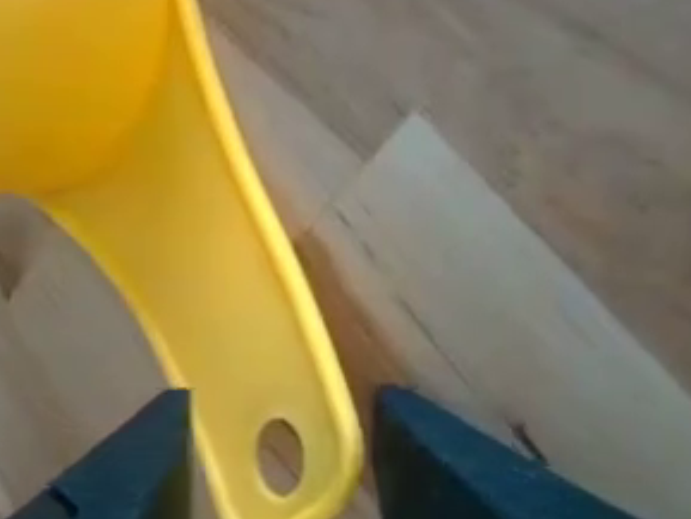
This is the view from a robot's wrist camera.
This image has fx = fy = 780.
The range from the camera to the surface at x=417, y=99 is 4.0 in.
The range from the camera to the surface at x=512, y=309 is 3.9 in.
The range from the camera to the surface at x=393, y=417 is 3.9 in.
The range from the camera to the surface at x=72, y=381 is 5.6 in.
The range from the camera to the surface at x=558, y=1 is 3.6 in.
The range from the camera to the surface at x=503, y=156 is 3.8 in.
